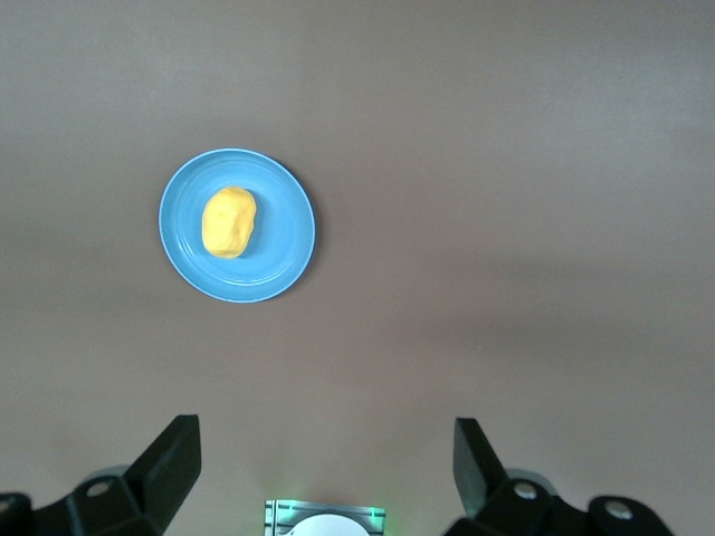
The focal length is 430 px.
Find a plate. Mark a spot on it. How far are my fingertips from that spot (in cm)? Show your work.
Where the fingertips would meet: at (331, 427), depth: about 16.4 cm
Plate: at (274, 259), depth: about 57.8 cm
Forward = object depth - fingertip depth = 57.8 - 16.4 = 41.4 cm
Right of the fingertips: about -10.4 cm
Down from the fingertips: about -7.3 cm
Straight-line distance = sqrt(forward^2 + right^2 + down^2) = sqrt(41.4^2 + (-10.4)^2 + (-7.3)^2) = 43.3 cm
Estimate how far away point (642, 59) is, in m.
0.516
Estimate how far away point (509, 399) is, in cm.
63.9
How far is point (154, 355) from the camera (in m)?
0.626
